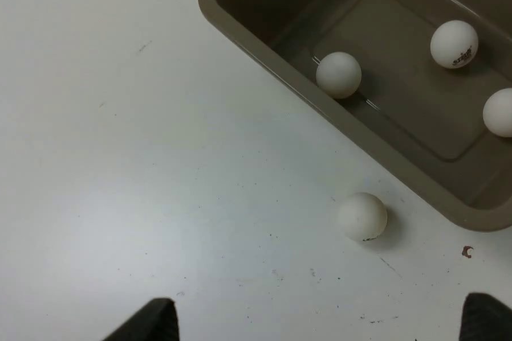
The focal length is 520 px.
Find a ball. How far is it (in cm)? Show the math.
Location: (452, 46)
Opposite edges: (438, 28), (470, 60)
Span in the image = sqrt((470 - 438)**2 + (60 - 28)**2) = 45 px
Actual span ~ 4.0 cm
Distance from the camera = focal length * actual span / span in the image = 520 * 4.0 / 45 = 46.2 cm
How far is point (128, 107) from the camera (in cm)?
49.6
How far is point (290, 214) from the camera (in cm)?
45.0
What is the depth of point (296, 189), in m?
0.46
